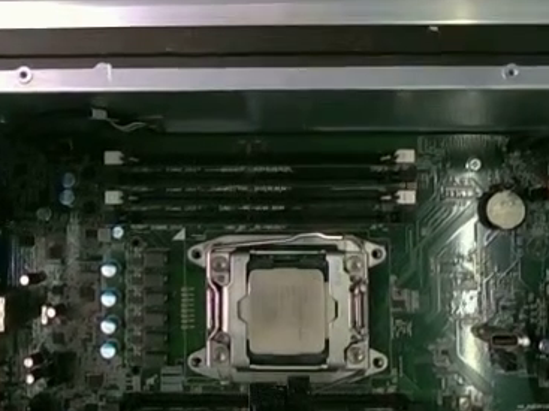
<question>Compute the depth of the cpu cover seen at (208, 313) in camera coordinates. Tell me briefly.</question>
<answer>Measured from the camera, the cpu cover seen at (208, 313) is 31cm away.</answer>
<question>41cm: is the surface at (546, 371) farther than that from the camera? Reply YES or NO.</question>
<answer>NO</answer>
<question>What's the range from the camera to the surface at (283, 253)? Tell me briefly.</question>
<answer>The distance between the lens and the surface at (283, 253) is 31cm.</answer>
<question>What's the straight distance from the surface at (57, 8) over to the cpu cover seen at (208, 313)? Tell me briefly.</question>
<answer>As the crow flies, the surface at (57, 8) to the cpu cover seen at (208, 313) is 20cm.</answer>
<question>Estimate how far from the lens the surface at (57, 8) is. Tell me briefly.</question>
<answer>Along the camera's viewing axis, the surface at (57, 8) is 34cm out.</answer>
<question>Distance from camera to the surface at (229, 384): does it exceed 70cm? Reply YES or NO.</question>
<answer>NO</answer>
